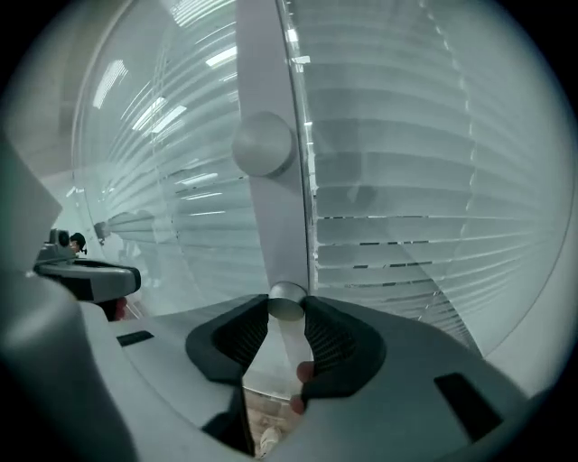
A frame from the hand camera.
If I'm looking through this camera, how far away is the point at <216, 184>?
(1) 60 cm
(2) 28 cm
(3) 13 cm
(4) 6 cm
(3)

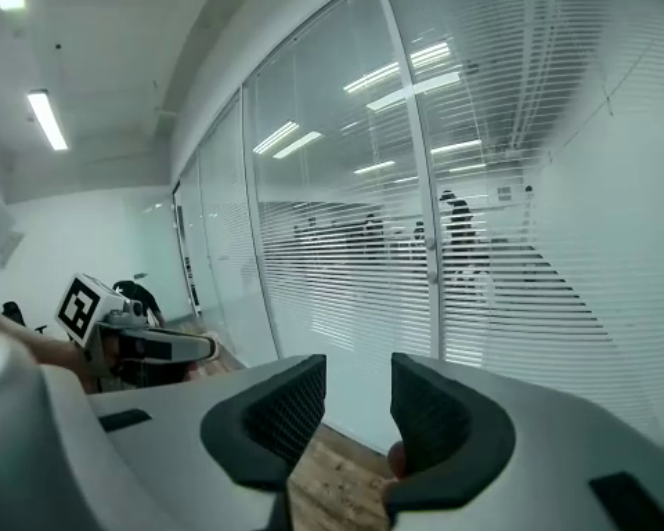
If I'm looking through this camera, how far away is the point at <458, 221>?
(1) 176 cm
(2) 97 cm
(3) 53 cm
(3)

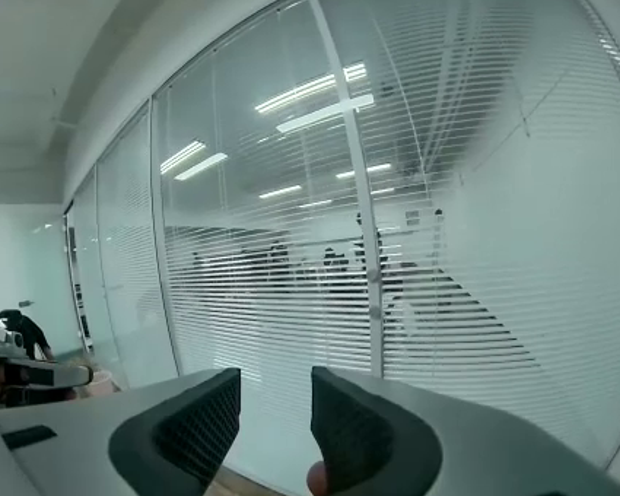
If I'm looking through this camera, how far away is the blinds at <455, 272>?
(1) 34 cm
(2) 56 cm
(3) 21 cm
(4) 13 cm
(2)

